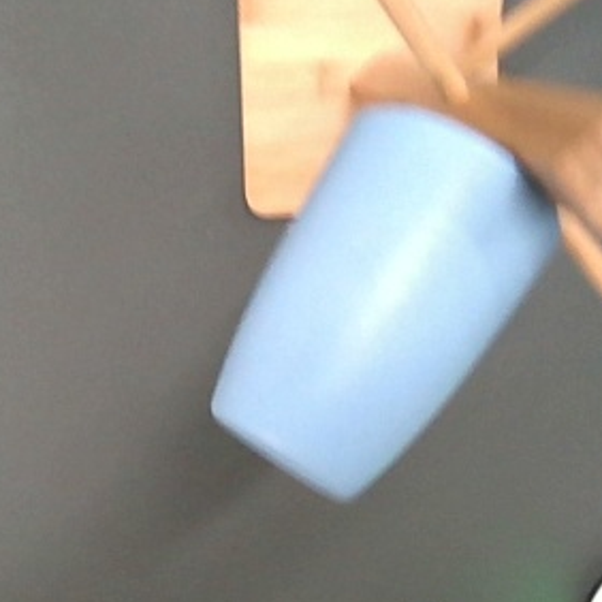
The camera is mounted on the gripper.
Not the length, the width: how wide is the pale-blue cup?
0.068 m.
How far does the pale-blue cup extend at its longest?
0.111 m.
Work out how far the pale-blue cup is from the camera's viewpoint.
0.231 m.
